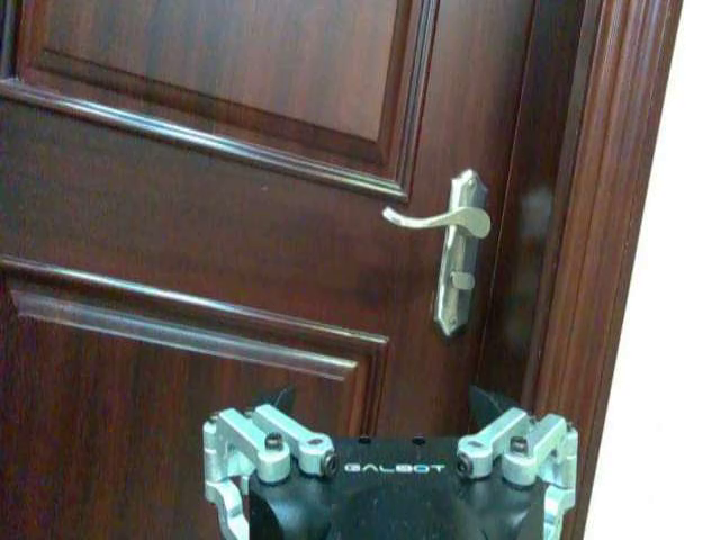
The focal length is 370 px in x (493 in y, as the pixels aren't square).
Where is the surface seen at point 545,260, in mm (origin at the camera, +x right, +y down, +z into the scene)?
(174, -10, 353)

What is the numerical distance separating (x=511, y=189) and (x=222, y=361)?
1.181 ft

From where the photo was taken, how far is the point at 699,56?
34.7cm

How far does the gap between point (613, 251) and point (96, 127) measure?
0.519 m

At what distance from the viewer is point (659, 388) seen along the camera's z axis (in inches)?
14.43

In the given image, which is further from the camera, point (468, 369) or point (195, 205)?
point (468, 369)

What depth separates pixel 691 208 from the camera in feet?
1.172

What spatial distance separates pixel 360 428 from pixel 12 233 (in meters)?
0.403

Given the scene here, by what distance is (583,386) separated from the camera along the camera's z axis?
1.097 feet

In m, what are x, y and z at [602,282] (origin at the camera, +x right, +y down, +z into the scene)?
(0.215, 0.006, 0.330)

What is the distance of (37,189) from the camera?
37.4 centimetres

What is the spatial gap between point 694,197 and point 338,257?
0.363 metres

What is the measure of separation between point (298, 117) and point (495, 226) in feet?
0.802

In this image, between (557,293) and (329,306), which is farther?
(329,306)

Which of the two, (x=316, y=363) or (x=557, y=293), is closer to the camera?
(x=557, y=293)

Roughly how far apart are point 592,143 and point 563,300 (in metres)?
0.110

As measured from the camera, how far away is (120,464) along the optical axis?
40.3 centimetres

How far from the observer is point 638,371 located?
0.362 m

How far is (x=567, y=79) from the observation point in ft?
1.157

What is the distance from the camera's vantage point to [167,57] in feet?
1.253

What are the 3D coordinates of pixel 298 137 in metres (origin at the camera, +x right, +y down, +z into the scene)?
(-0.075, -0.114, 0.404)
